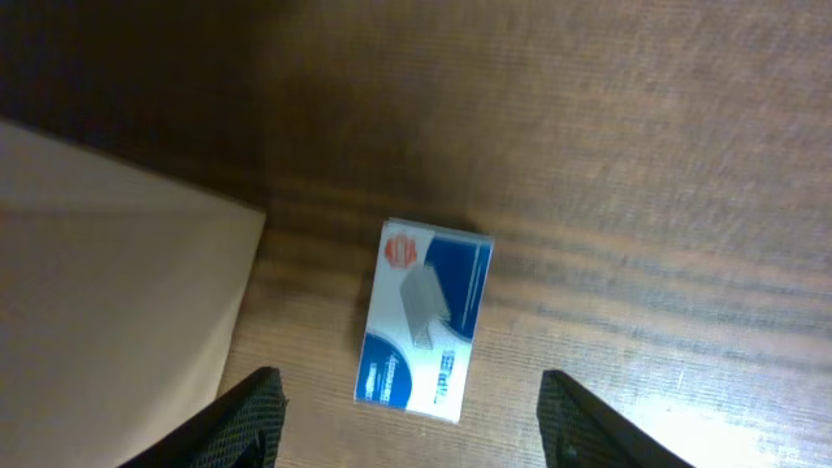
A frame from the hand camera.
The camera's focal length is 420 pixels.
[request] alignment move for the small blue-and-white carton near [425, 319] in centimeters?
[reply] 0.4 centimeters to the right, 0.0 centimeters up
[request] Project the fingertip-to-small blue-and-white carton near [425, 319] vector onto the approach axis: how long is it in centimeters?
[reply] 2.5 centimeters
